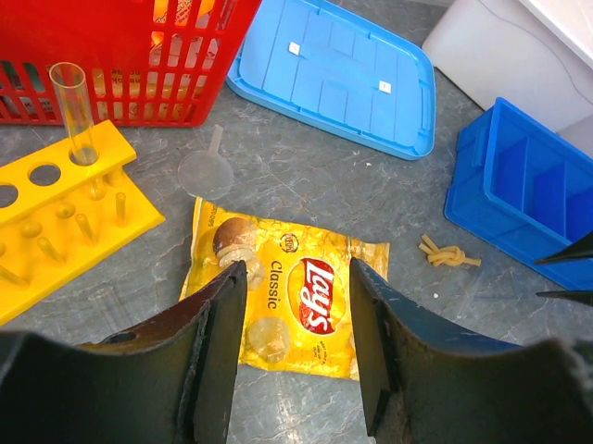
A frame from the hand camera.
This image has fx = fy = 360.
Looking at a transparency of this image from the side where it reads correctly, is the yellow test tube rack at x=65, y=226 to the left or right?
left
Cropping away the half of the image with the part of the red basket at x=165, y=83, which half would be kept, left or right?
right
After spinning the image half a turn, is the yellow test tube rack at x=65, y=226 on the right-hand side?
yes
